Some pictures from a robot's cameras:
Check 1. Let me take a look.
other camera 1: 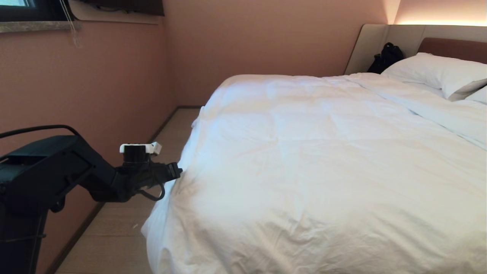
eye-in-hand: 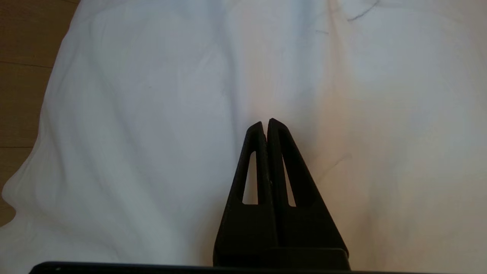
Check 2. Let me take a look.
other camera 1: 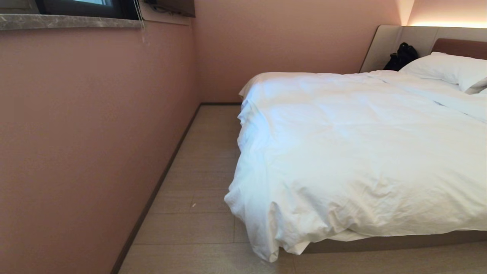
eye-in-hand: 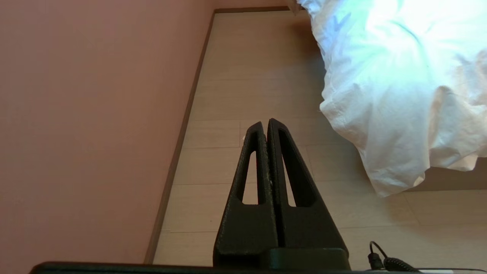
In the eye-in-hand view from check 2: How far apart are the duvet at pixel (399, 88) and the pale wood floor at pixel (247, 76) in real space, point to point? Approx. 107.0 cm
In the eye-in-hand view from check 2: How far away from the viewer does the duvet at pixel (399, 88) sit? Approx. 56.1 cm
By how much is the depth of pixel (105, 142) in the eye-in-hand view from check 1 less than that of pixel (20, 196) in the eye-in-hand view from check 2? 17.2 cm
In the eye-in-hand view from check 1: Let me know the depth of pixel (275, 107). Approx. 14.8 cm
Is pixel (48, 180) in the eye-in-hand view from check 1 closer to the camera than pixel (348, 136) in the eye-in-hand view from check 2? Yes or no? Yes
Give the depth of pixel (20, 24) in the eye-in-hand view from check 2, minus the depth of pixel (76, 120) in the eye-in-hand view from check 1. 17.2 cm
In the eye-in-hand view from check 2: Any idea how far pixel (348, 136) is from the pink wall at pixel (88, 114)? Approx. 64.8 cm
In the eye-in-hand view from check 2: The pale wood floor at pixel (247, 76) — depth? Approx. 153.7 cm
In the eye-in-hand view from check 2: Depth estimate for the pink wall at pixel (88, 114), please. Approx. 47.8 cm
